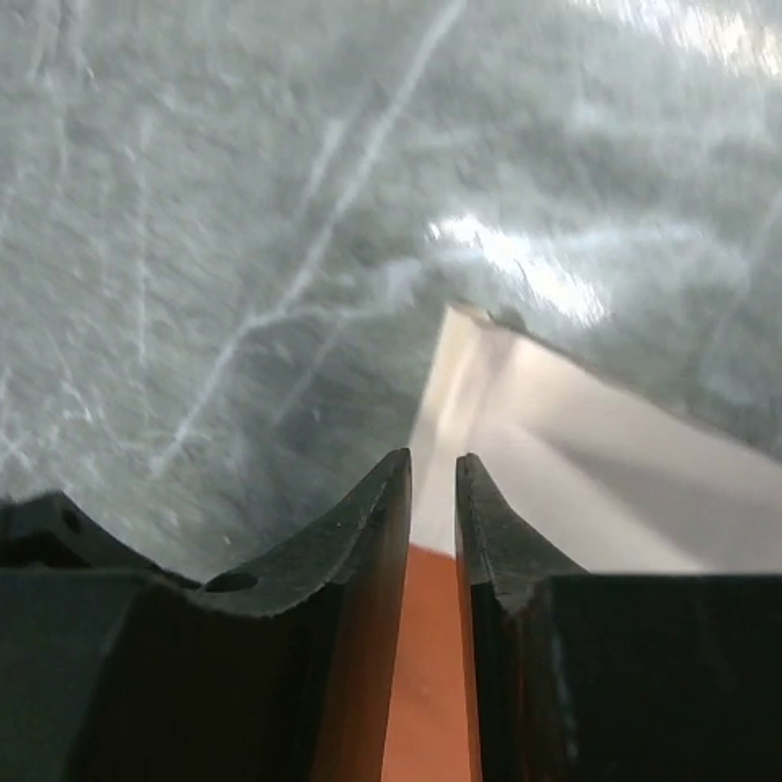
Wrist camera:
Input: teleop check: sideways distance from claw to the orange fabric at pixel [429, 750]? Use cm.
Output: 0.4 centimetres to the left
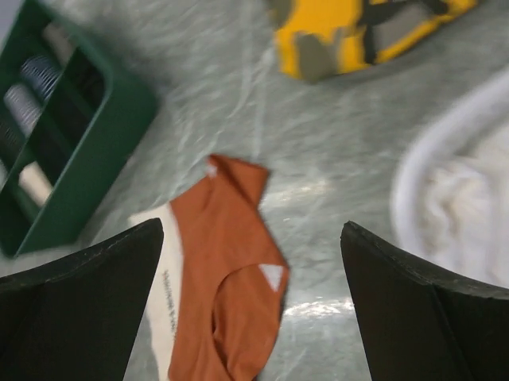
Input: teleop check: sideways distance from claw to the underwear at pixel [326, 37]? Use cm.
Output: 6.1 centimetres to the right
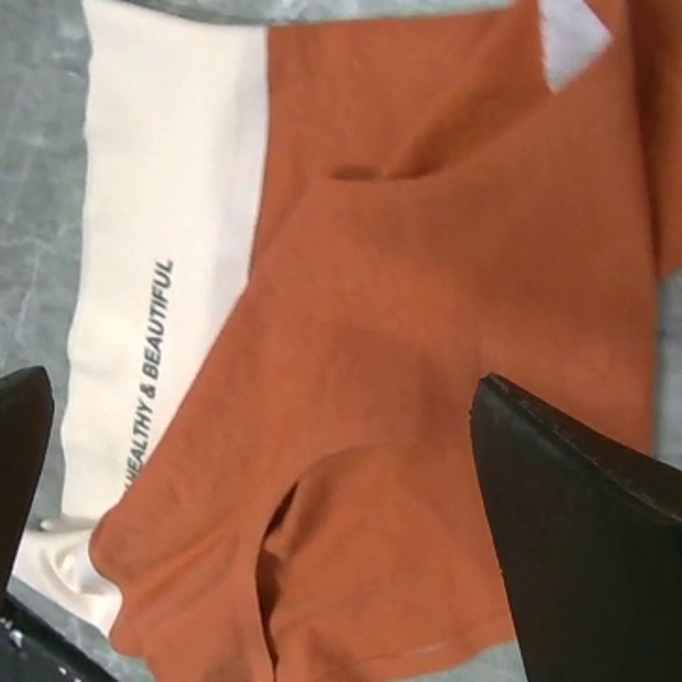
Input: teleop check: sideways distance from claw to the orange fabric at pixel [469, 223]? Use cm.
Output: 5.2 centimetres to the right
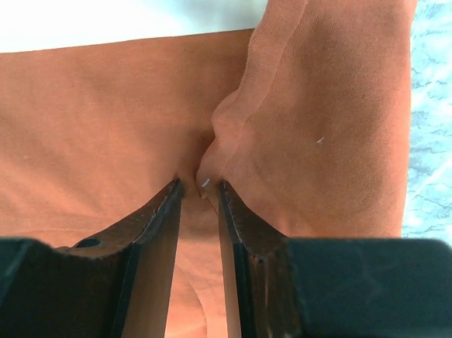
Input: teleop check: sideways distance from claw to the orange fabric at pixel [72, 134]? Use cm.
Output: 5.8 centimetres to the left
